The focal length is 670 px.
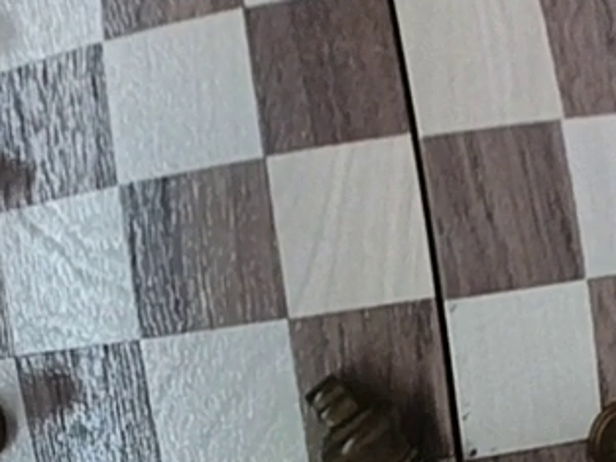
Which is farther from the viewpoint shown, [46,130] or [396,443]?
[46,130]

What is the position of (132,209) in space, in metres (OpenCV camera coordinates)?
(-0.034, -0.005, 0.129)

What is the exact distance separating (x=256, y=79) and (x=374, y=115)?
2.4cm

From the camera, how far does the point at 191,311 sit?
0.416 ft

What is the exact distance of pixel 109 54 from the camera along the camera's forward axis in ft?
0.43

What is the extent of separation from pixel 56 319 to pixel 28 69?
53mm

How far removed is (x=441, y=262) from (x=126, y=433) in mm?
71

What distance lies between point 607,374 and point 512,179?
41 millimetres

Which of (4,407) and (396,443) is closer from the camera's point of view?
(396,443)

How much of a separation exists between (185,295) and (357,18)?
0.205ft

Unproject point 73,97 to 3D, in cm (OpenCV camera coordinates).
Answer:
(-4.8, -2.8, 13.1)

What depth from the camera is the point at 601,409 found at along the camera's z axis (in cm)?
11.7

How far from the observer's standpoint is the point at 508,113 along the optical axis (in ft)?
0.40

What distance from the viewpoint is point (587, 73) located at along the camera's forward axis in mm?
120

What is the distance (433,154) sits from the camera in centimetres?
12.2

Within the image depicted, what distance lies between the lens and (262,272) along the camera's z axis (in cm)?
12.5

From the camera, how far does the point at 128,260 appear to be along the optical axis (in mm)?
129

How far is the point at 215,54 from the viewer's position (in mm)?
128

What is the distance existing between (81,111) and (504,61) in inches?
3.30

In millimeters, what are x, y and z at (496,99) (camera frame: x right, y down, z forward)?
(35, -25, 122)
